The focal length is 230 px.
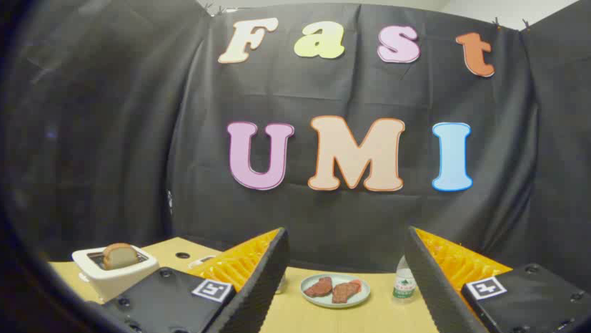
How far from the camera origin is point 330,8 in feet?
3.198

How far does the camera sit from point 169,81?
105.3 cm

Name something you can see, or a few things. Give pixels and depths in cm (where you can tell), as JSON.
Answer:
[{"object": "small plastic bottle", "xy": [402, 281], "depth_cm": 48.5}, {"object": "brown bread slice", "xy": [118, 256]}, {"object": "wooden table", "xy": [325, 332]}]

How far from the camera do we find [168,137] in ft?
3.613

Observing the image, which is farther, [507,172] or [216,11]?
[216,11]

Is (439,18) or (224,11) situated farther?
(224,11)

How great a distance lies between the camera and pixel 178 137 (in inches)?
43.15

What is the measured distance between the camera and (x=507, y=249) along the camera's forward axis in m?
0.648

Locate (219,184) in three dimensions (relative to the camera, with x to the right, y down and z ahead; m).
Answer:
(-0.350, 0.099, 1.038)

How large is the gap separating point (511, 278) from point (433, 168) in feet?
2.807

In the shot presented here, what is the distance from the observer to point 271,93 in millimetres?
1000

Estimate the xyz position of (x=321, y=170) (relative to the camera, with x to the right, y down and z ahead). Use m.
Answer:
(0.098, 0.019, 0.906)

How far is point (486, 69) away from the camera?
72.3 cm

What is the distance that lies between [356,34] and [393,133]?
57.9 centimetres

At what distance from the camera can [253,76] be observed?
3.396 ft

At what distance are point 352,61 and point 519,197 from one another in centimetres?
102.0

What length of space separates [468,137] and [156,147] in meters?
1.432
